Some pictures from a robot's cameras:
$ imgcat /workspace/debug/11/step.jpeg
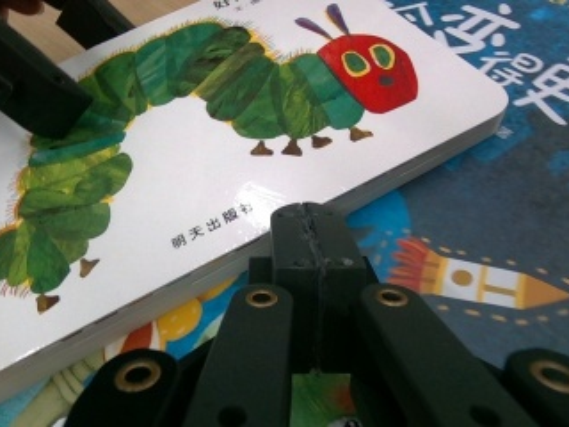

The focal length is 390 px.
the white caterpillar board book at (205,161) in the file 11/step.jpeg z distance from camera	11.0 cm
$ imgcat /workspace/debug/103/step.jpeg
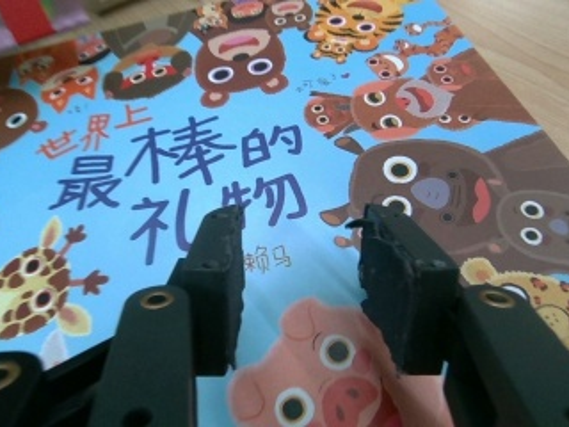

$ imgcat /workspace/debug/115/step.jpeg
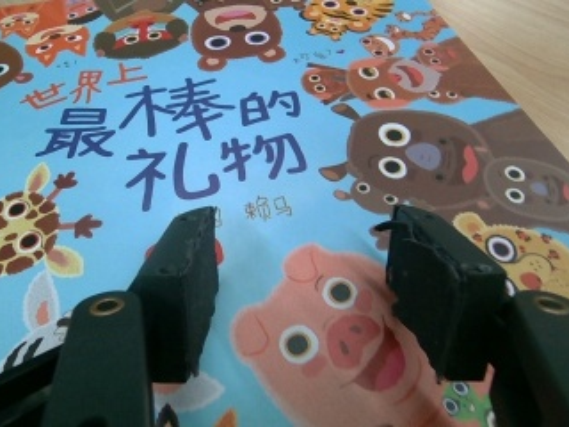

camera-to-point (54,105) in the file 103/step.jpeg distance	17.9 cm
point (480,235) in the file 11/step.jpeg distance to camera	10.7 cm
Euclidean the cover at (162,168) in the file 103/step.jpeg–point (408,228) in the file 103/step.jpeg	10.0 cm
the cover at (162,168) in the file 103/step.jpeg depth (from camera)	14.9 cm
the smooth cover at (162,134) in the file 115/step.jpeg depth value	14.4 cm
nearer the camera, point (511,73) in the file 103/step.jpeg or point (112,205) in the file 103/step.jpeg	point (112,205) in the file 103/step.jpeg
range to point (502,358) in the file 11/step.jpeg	9.0 cm
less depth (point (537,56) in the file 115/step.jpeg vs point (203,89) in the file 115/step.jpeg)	point (203,89) in the file 115/step.jpeg
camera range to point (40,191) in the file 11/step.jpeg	11.5 cm
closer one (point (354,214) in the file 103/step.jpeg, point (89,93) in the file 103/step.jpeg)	point (354,214) in the file 103/step.jpeg
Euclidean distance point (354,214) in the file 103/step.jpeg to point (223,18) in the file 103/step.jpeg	13.8 cm
